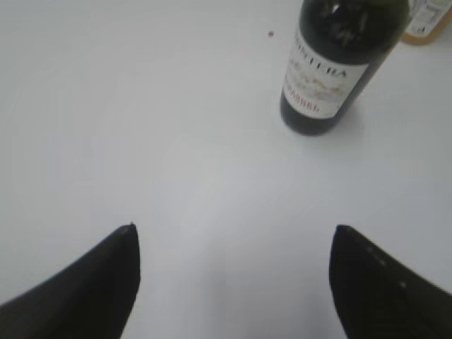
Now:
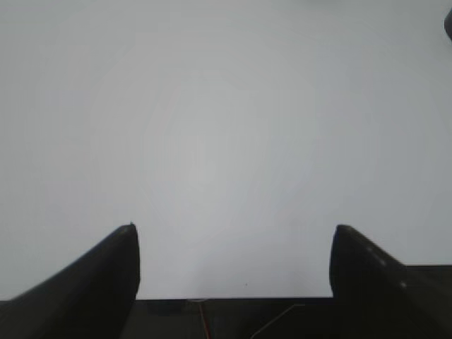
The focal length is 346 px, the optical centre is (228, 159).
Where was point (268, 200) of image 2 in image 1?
out of view
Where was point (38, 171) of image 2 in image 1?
out of view
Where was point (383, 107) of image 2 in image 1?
hidden
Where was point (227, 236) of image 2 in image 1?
out of view
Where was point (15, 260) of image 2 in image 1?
out of view
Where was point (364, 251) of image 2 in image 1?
on the gripper
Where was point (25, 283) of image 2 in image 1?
out of view
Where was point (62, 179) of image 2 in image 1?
out of view
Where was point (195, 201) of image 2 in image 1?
out of view
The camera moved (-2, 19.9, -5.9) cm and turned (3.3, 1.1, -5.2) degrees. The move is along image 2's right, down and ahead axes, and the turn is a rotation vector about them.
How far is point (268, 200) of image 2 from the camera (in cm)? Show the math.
Match in image 1: out of view, so can't triangulate
Estimated depth: about 32.9 cm
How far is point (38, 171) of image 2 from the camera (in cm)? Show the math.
Match in image 1: out of view, so can't triangulate
Estimated depth: about 32.2 cm
